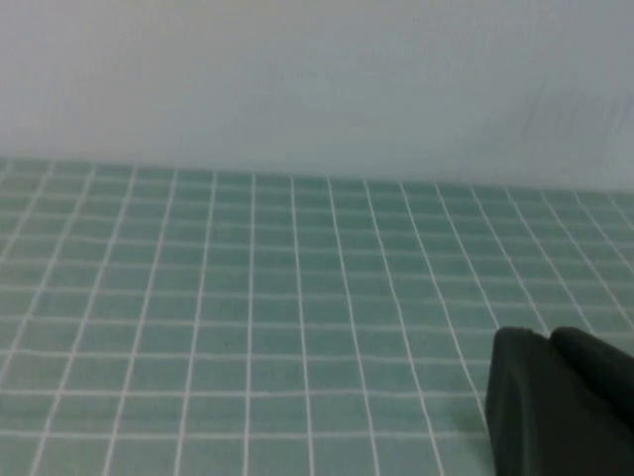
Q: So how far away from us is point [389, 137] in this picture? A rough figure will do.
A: Roughly 746 mm
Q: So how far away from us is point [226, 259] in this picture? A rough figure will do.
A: Roughly 620 mm
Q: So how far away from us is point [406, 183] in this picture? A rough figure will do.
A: Roughly 777 mm
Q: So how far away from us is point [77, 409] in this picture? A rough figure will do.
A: Roughly 456 mm
